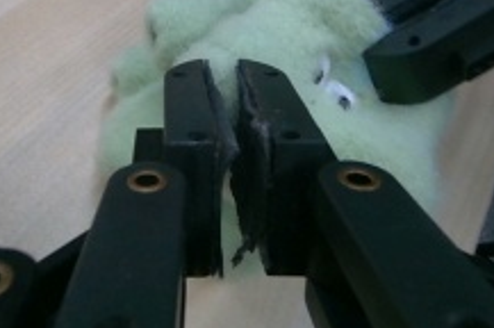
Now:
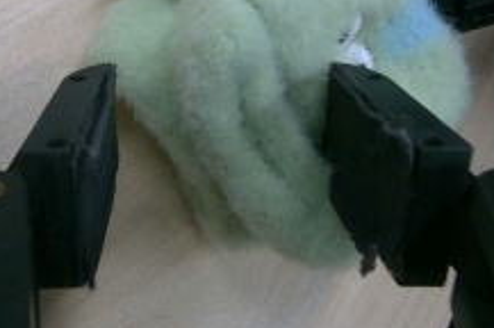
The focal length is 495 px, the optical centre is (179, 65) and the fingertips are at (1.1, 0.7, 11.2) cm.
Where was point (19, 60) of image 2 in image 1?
[47, 169]
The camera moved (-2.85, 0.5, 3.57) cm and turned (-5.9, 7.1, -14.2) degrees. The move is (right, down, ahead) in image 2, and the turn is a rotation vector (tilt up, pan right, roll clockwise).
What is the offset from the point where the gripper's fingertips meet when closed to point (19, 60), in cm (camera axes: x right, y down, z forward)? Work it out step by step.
Same point in image 1: (47, 169)
Lens distortion: small
Corrected for the turn = (47, 169) rotated by (5.9, -7.1, 14.2) degrees = (-35, 76)
Disparity in x = -35 - 19 = -54 px
Pixels from centre = -35 - 179 = -214 px
Depth = (focal length * move right - pixels from centre * move ahead) / disparity = (495 * (-2.85) - (-214) * 3.57) / (-54) = (-1410.75 - (-763.98)) / (-54) = -646.77 / (-54) = 12.0 cm
Right of the camera = (x - centre x) * depth / focal length = (19 - 179) * 12.0 / 495 = -3.9 cm
Down from the camera = (y - centre y) * depth / focal length = (60 - 65) * 12.0 / 495 = -0.1 cm
From the fingertips = (right, down, depth) - fingertips = (-3.9, -0.1, 12.0) - (1.1, 0.7, 11.2) = (-5.0, -0.8, 0.8) cm
Between the fingers? maybe
